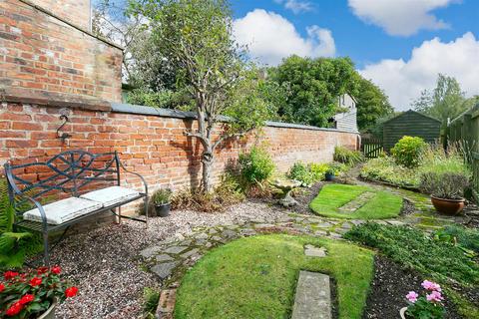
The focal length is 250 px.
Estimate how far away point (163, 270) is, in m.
2.510
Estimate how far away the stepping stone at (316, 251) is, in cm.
270.7
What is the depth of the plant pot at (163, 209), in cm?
414.8
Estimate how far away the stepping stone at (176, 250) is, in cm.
294.7
